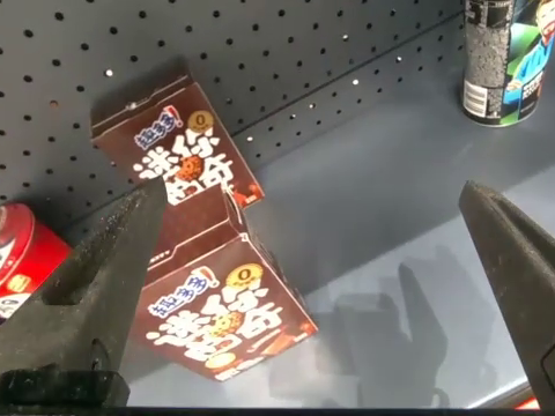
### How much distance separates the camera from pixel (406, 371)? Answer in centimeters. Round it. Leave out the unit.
26

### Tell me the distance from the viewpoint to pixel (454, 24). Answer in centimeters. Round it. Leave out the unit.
39

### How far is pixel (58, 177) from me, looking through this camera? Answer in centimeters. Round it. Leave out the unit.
35

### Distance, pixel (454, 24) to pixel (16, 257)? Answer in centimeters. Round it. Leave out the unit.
45

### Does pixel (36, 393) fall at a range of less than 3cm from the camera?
nope

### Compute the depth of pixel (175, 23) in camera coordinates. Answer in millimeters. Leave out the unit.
299

